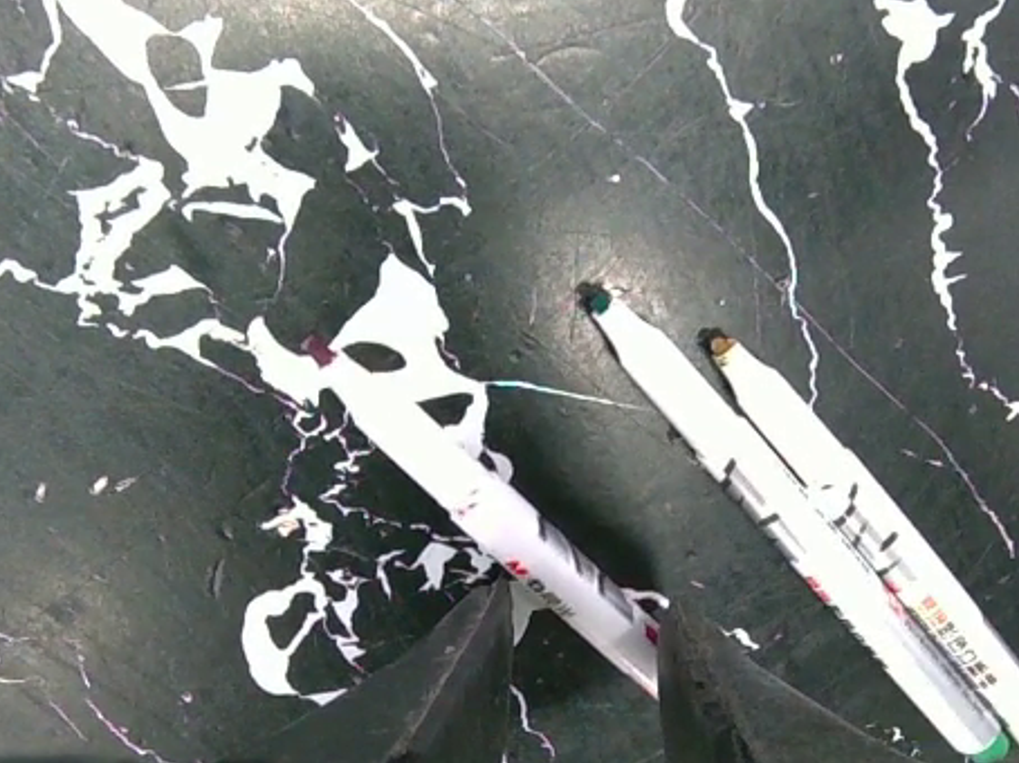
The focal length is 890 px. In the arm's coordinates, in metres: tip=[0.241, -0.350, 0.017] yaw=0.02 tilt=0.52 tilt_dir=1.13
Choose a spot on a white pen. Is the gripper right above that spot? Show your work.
White pen: at (842, 490)
Where the gripper would land: (579, 602)
Gap right in the image ≈ 0.046 m
Gap up in the image ≈ 0.016 m
Image right, in the arm's axes = (cos(yaw), sin(yaw)) = (cos(0.02), sin(0.02)) = (1.000, 0.020)
Image up, in the arm's axes = (-sin(yaw), cos(yaw)) = (-0.020, 1.000)
Move = gap right × image right + gap up × image up = 0.046 × (1.000, 0.020) + 0.016 × (-0.020, 1.000) = (0.046, 0.017) m
Goal = tip + move = (0.241, -0.350) + (0.046, 0.017) = (0.287, -0.333) m
Distance to move = √(0.046² + 0.017²) = 0.049 m
Lined up (within 0.02 m)? 0.049 ≥ 0.02, so no
